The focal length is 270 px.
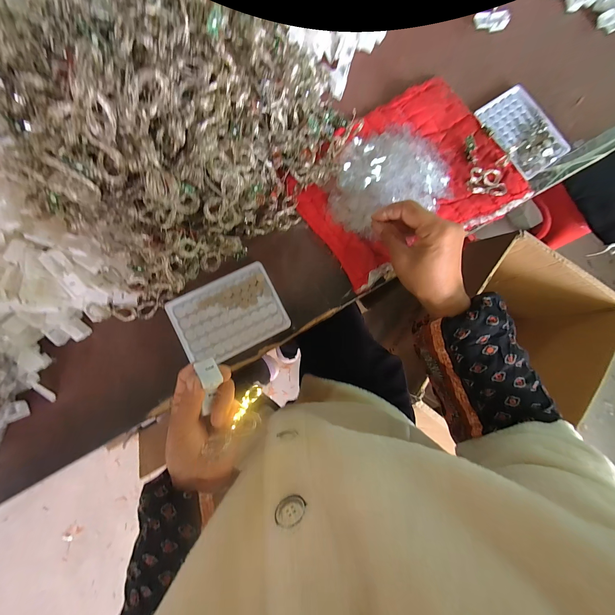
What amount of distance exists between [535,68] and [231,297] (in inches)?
24.05

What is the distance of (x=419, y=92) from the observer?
0.39 metres

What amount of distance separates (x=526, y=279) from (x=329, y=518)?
831 mm

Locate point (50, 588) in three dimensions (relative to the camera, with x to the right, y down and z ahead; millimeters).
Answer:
(-876, 958, 914)

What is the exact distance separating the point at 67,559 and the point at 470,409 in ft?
4.58

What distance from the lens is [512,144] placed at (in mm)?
403

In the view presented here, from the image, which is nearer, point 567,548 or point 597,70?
point 567,548

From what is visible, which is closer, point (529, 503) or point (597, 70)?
point (529, 503)

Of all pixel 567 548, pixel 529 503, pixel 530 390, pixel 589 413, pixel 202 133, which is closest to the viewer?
pixel 567 548

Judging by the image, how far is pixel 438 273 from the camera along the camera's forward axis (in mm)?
275

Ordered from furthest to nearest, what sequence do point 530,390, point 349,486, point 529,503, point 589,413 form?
point 589,413 > point 530,390 > point 349,486 > point 529,503

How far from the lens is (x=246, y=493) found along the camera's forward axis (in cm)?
23.5

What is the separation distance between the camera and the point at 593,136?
16.55 inches

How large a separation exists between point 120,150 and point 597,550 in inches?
16.32

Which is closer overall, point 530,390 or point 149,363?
point 530,390

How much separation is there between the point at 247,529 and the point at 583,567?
0.20 metres

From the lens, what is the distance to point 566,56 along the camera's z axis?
1.467 ft

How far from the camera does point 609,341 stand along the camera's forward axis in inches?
23.83

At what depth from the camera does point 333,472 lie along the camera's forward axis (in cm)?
21.9

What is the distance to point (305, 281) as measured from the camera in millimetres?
366

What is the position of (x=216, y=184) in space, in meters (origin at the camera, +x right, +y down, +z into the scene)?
(-0.098, -0.131, 0.286)

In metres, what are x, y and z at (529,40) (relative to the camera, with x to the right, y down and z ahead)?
(0.366, -0.440, 0.442)

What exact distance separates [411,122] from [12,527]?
168.4cm
